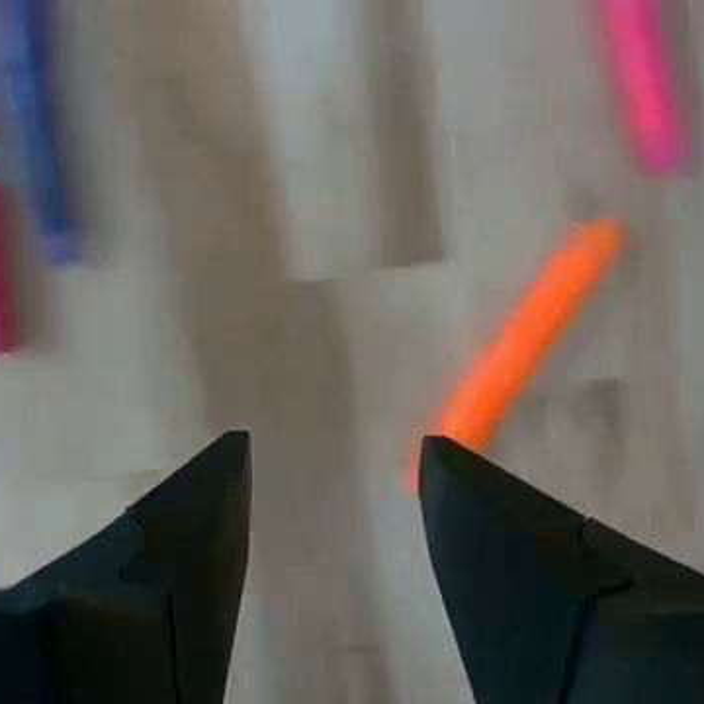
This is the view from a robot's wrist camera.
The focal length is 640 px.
Pushed sideways the short way to the frame's border, which border does the pink marker near 648,114 hit, right or left?
Answer: Right
If someone looks at this photo as it is, which side, left or right, should they search for the orange marker near 544,313?
Answer: Right
